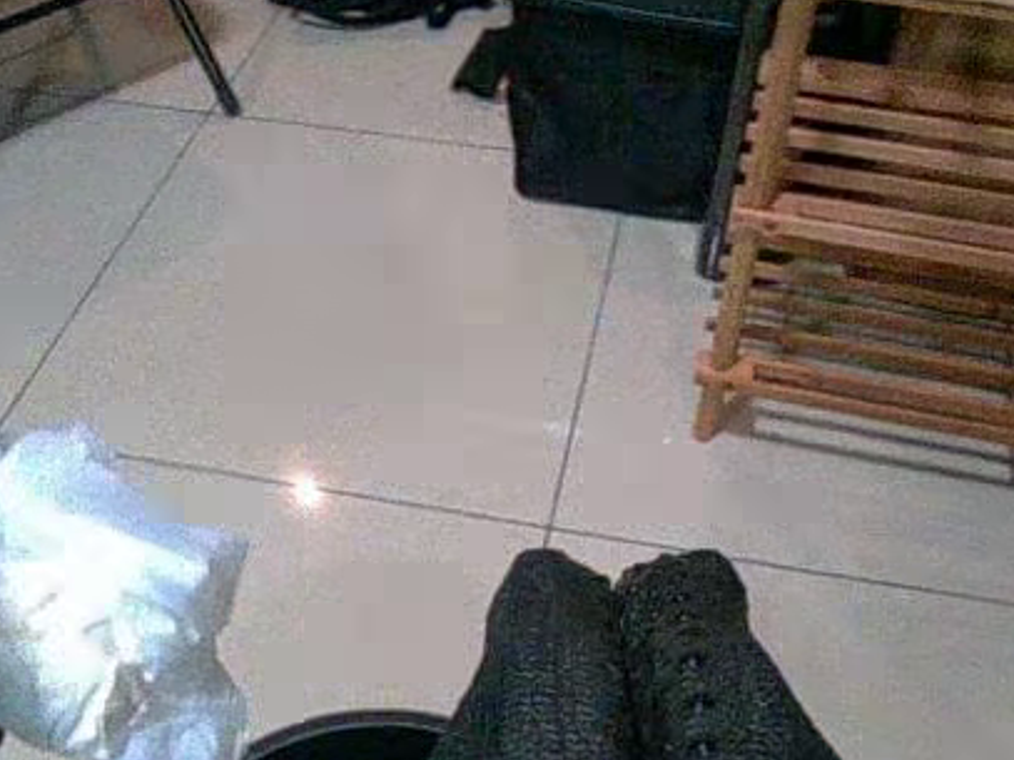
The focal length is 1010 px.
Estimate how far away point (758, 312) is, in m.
0.972
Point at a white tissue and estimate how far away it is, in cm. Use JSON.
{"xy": [71, 621], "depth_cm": 18.0}
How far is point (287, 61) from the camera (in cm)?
129.9
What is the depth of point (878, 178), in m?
0.786
